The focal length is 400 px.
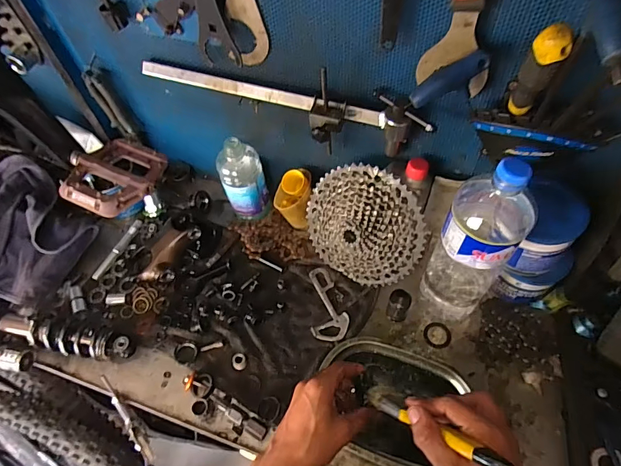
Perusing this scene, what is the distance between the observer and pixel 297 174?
668 millimetres

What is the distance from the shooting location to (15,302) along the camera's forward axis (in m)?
0.667

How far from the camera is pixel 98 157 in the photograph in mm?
494

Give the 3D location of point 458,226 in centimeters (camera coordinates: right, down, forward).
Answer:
(16.5, -0.7, 44.2)

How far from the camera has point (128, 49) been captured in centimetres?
59.5

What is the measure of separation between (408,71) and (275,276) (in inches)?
14.85

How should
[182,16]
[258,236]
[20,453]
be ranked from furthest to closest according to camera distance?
[20,453], [258,236], [182,16]

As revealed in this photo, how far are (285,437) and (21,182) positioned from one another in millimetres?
658

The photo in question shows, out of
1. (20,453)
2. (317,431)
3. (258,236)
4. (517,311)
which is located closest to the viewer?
(317,431)

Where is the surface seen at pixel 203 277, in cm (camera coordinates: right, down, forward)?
(-18.3, 7.6, 68.2)

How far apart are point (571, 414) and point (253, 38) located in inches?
25.35

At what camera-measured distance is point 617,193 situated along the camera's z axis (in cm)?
48.3

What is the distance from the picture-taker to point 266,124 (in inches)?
27.04

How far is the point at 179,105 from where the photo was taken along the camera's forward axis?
0.670 meters

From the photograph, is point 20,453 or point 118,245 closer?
point 118,245

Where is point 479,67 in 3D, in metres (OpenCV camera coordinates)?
(0.176, -0.173, 0.414)

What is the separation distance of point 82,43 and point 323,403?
644 millimetres

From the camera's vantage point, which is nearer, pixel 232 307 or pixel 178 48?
pixel 178 48

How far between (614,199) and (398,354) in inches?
13.53

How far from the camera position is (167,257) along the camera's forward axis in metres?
0.676

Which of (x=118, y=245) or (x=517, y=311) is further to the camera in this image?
(x=118, y=245)

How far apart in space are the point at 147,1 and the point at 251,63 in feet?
0.474

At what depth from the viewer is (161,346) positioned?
618 mm
